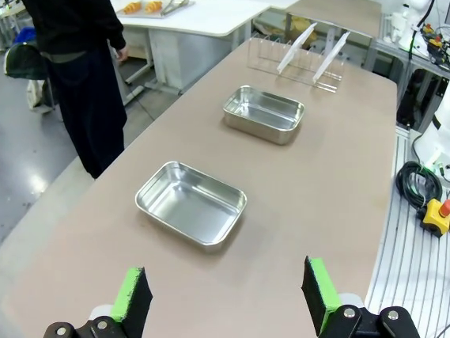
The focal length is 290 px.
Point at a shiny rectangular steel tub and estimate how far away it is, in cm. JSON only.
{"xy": [191, 203], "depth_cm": 56.4}
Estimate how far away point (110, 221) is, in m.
0.540
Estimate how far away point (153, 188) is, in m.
0.555
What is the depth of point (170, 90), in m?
2.403
